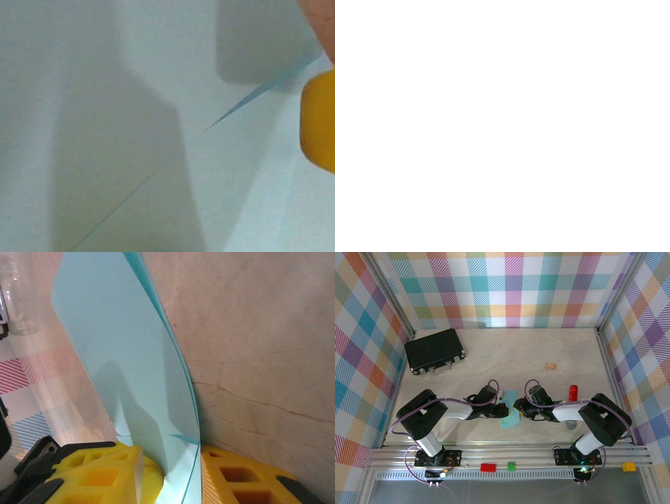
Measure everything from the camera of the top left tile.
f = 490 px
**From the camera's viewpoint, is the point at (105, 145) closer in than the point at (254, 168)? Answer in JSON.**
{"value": true}

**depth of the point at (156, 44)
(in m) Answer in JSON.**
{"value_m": 0.088}

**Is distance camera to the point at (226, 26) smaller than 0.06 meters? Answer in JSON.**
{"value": false}

